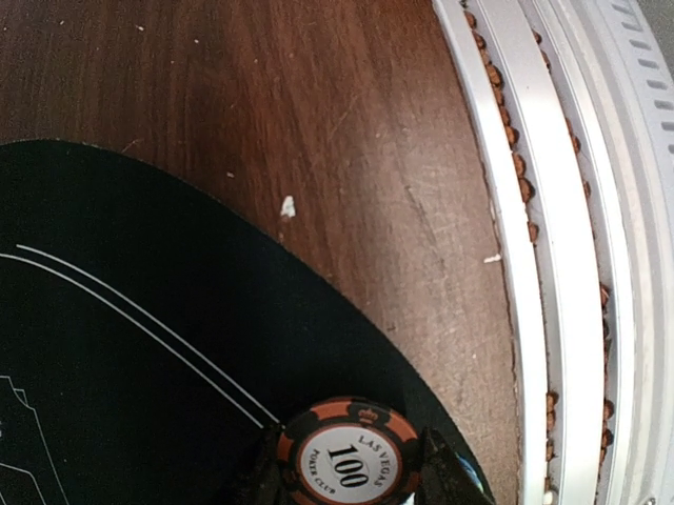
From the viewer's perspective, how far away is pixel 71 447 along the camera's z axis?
103 mm

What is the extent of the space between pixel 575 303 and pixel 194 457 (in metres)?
0.147

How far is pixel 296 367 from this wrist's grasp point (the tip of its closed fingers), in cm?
2.9

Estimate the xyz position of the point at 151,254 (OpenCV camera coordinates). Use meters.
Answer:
(-0.065, -0.003, 0.105)

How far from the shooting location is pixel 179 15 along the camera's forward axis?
0.358 ft

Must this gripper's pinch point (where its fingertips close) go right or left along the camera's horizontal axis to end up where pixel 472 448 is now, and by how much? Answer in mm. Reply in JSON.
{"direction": "right", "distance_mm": 44}

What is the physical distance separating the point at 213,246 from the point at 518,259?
100mm

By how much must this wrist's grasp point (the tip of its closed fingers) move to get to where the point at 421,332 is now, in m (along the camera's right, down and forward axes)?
(0.023, -0.031, 0.016)

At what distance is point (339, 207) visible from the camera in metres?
0.109

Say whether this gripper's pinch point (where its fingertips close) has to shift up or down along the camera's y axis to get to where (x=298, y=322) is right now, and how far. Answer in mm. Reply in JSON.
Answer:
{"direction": "up", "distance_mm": 35}

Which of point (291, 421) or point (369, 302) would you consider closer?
point (291, 421)

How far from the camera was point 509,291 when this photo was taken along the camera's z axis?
0.110 m

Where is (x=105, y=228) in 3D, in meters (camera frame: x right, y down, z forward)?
(-0.085, -0.012, 0.105)

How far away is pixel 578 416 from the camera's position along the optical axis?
0.110 meters

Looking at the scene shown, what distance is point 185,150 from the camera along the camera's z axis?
108 millimetres

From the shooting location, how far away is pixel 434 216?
11.0 cm

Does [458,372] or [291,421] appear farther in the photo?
[458,372]

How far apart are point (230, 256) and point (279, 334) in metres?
0.029

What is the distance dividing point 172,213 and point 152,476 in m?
0.099

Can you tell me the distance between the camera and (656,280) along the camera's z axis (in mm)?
110

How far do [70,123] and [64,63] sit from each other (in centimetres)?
3.6

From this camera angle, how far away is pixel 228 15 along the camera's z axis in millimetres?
109

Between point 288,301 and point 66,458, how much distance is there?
0.410 ft

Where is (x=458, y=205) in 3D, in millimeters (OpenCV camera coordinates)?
(36, -19, 110)

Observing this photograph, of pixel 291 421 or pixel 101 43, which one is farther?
pixel 101 43
